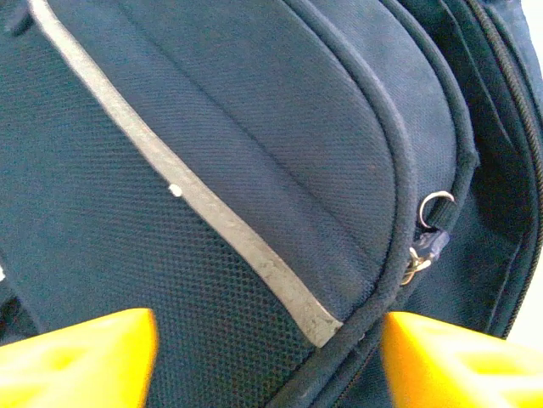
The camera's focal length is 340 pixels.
Q: For alignment with the zipper track at column 498, row 47, is a rightward move of the end effector required? Yes or no?
A: Yes
Q: What is the remaining forward travel for the fingers to reach the zipper track at column 498, row 47?
A: Approx. 5.6 cm
Q: For the bag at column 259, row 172, what's the left/right correction for the gripper?
A: Left: 0.3 cm
Q: In the direction the gripper is pointing, how far off is the bag?
A: Approx. 2.2 cm
